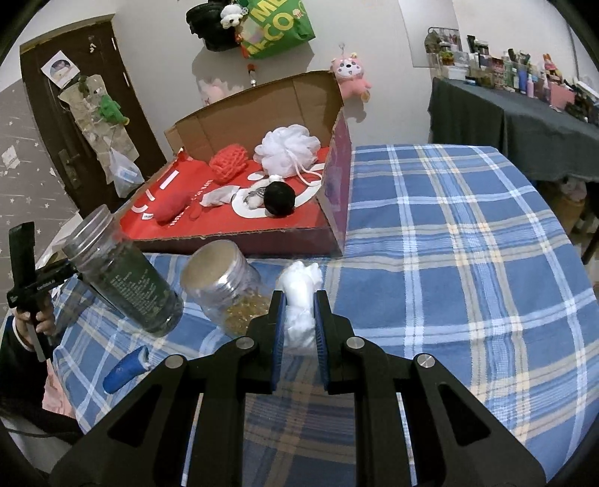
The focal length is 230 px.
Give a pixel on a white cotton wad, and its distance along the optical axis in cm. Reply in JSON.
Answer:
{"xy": [300, 300], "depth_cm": 11.5}

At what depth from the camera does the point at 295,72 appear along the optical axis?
0.964m

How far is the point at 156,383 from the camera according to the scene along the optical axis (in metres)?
0.051

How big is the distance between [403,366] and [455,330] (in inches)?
3.52

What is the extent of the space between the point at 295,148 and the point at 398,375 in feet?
1.006

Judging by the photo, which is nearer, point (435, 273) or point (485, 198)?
point (435, 273)

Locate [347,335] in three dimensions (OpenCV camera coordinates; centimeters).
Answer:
(2.0, 3.8, 8.5)

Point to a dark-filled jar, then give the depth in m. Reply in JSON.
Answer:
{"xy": [127, 281], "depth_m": 0.149}

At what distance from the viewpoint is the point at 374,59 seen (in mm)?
822

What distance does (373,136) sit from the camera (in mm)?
1125

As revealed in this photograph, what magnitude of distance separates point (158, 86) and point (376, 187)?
64.96 inches

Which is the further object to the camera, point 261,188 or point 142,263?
point 261,188

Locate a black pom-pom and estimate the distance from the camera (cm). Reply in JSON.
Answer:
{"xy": [279, 199], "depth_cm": 25.0}

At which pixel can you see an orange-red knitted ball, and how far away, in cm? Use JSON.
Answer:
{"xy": [228, 163], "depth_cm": 36.9}

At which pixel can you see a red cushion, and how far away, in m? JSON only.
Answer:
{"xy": [170, 210], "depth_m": 0.341}

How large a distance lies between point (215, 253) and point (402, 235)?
0.530 feet

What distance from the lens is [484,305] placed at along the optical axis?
123 millimetres

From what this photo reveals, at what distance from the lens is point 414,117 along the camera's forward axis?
974mm

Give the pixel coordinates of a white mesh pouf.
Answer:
(286, 150)

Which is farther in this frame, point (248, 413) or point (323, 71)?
point (323, 71)

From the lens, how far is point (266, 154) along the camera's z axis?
1.067 feet

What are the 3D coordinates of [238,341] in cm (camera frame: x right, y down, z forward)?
(-2.2, 3.8, 7.8)

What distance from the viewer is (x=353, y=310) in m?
0.160
